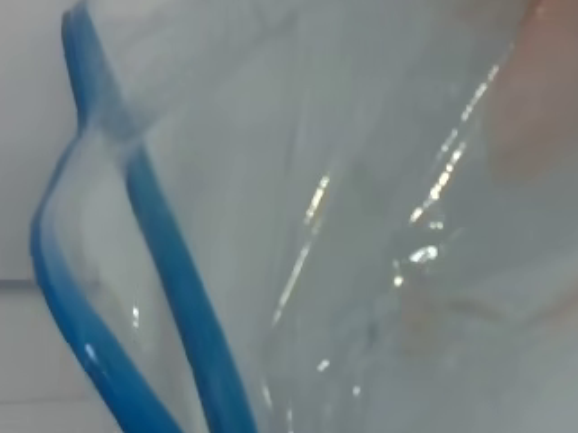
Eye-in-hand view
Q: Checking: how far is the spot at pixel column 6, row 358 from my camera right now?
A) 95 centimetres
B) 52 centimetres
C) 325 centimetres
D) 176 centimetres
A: D)
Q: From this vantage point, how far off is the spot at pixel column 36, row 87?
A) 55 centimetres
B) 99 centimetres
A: B)
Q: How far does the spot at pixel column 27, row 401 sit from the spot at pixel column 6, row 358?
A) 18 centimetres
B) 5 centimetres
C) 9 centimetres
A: C)
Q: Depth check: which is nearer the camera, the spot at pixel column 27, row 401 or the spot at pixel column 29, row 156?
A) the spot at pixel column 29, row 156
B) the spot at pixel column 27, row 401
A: A)
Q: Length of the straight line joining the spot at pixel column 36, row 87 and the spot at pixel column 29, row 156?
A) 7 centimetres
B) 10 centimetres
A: A)
